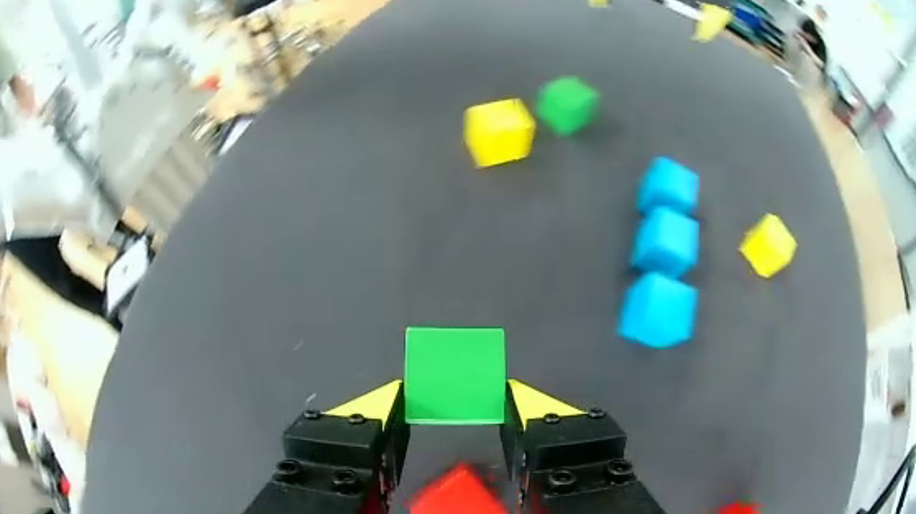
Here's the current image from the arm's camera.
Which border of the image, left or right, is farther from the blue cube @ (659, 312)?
left
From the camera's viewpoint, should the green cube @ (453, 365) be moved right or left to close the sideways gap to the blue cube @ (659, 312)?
right
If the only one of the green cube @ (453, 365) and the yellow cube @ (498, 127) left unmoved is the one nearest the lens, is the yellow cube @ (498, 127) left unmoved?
no
